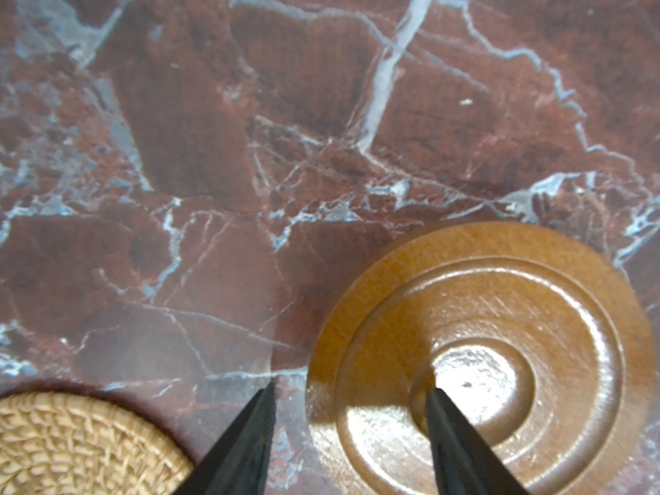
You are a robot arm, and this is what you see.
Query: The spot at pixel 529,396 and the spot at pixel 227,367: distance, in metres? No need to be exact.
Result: 0.10
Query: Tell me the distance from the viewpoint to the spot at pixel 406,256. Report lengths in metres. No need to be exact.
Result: 0.08
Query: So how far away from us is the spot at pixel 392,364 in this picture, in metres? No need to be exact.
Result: 0.09
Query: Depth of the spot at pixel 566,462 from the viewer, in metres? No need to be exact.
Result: 0.09
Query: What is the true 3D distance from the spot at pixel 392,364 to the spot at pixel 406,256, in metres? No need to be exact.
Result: 0.03
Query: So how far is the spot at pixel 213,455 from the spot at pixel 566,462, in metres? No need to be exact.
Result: 0.11
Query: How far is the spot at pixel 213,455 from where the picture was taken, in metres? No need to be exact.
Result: 0.07
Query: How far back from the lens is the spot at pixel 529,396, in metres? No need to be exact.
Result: 0.09
